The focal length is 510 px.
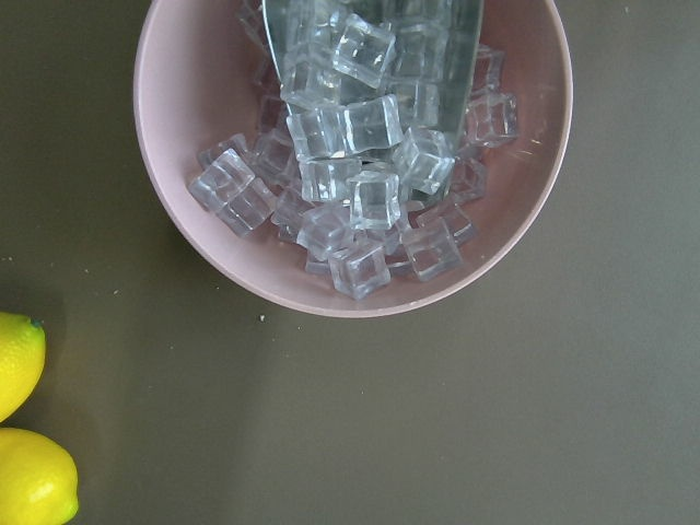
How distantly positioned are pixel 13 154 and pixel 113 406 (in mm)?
180

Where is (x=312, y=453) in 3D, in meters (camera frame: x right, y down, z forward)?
(-0.027, 0.132, 0.346)

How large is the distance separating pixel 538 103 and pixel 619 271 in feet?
0.473

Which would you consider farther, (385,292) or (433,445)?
(433,445)

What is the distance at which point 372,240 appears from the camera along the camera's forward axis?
0.845 feet

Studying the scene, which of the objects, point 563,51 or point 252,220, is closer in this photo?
point 563,51

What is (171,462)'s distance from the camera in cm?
34.8

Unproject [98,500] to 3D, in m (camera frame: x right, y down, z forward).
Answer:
(-0.175, 0.167, 0.350)

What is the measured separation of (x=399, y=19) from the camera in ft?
0.773

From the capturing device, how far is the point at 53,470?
0.308 meters

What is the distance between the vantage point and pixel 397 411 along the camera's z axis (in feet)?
1.127

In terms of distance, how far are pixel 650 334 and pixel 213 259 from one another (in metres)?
0.286

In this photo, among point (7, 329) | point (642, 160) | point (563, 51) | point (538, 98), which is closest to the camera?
point (563, 51)

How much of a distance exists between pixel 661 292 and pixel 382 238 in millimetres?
206

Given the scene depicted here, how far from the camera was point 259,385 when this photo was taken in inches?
13.50

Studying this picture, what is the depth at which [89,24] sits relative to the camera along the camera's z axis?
1.059 ft

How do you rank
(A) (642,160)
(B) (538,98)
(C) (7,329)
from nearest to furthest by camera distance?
(B) (538,98) < (C) (7,329) < (A) (642,160)

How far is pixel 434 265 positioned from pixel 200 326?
0.560ft

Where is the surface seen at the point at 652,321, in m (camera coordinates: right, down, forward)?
(0.200, 0.040, 0.336)

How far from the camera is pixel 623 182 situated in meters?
0.328

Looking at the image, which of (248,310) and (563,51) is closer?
(563,51)

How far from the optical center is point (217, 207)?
266 mm

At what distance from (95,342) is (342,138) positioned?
22.7 cm
